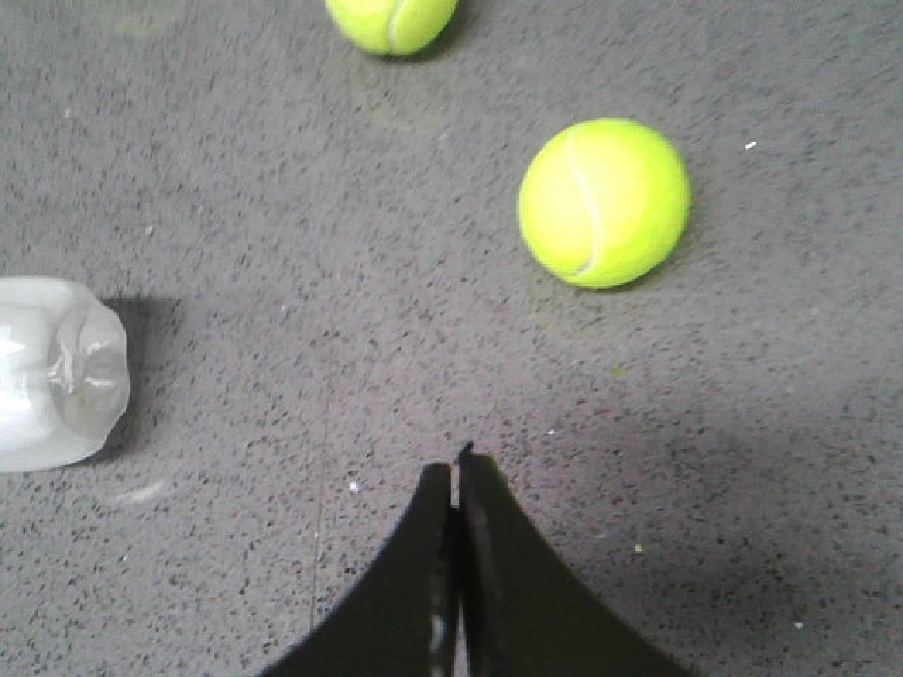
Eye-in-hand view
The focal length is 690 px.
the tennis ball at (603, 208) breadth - 6.7 centimetres.
